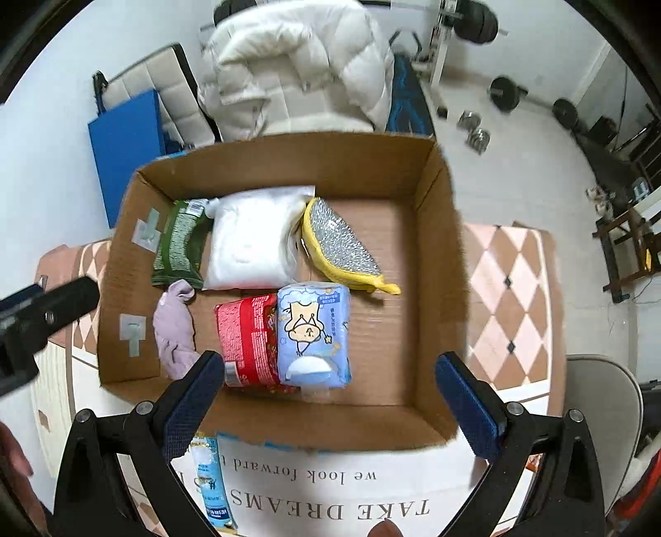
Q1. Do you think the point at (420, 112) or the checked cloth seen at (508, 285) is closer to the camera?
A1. the checked cloth seen at (508, 285)

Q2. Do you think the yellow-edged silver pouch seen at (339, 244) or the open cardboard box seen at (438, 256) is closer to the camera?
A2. the open cardboard box

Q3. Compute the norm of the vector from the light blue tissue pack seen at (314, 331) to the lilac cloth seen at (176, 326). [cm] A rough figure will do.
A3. 16 centimeters

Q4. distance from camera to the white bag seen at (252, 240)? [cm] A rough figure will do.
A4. 24 centimeters

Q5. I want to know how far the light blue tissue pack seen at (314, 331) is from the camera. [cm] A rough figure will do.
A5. 23 centimeters

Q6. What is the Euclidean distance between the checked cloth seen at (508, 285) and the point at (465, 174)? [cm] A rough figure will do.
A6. 113 centimeters

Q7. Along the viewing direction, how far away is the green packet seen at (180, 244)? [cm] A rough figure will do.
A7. 25 centimeters

